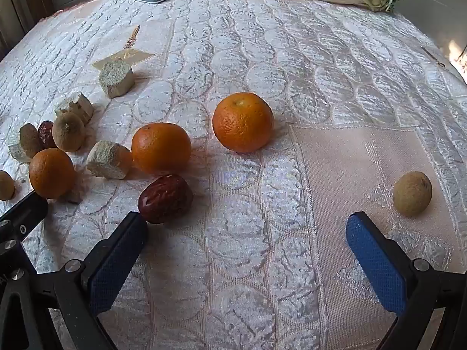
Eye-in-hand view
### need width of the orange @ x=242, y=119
roughly 1.3 in

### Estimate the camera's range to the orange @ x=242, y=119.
roughly 4.7 in

